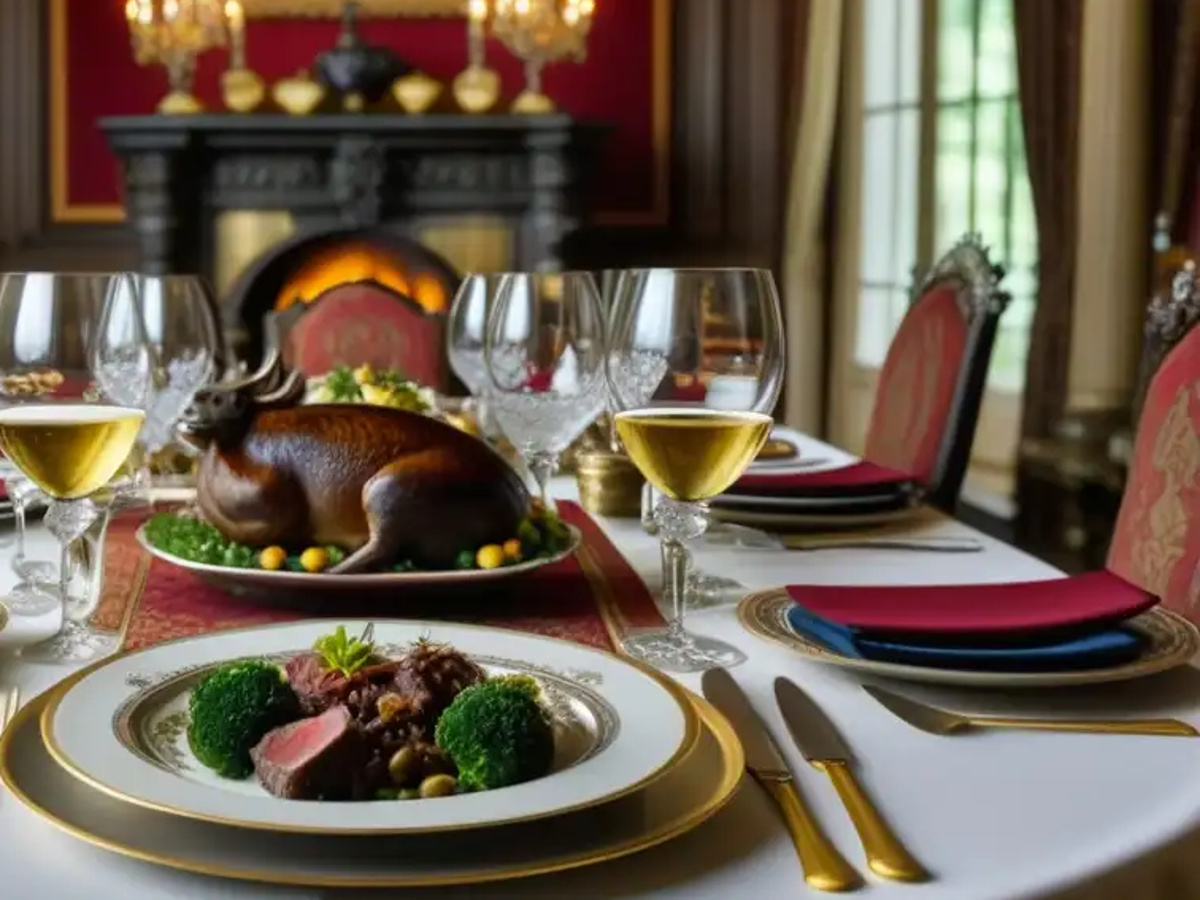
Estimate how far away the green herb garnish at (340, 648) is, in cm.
70.5
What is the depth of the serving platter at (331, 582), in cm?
103.4
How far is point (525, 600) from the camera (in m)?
1.072
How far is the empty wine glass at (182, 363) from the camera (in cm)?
114.8
